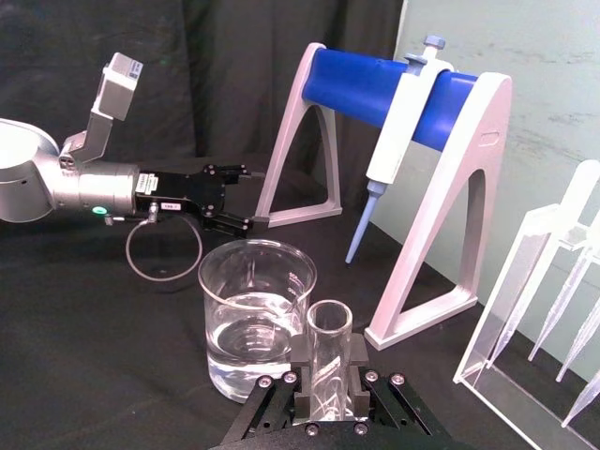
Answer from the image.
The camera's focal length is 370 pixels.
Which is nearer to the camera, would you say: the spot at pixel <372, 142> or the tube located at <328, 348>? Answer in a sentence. The tube located at <328, 348> is closer to the camera.
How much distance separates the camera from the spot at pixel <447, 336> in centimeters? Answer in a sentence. I'd say 42.0 centimeters.
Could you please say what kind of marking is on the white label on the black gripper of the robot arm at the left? A barcode.
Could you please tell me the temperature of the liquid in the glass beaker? I'm sorry, but the liquid's temperature can't be determined from the photo.
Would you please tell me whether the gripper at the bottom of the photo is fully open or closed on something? Closed on a clear glass tube.
